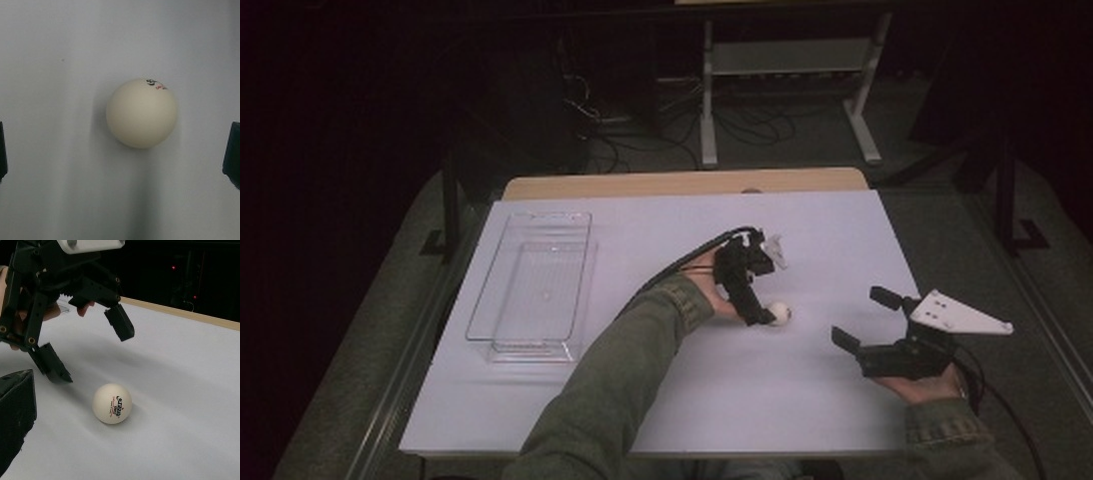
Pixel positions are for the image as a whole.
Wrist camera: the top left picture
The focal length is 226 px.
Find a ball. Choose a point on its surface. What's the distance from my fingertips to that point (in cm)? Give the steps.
Where the fingertips would meet: pixel (115, 128), depth: about 11.2 cm
Ball: pixel (141, 112), depth: about 11.3 cm
Ahead = object depth - fingertip depth = 11.3 - 11.2 = 0.1 cm
Right of the fingertips: about 1.4 cm
Down from the fingertips: about -0.8 cm
Total distance = sqrt(ahead^2 + right^2 + down^2) = sqrt(0.1^2 + 1.4^2 + (-0.8)^2) = 1.6 cm
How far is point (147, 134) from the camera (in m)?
0.117
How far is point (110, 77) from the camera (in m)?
0.162
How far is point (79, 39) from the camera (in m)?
0.172
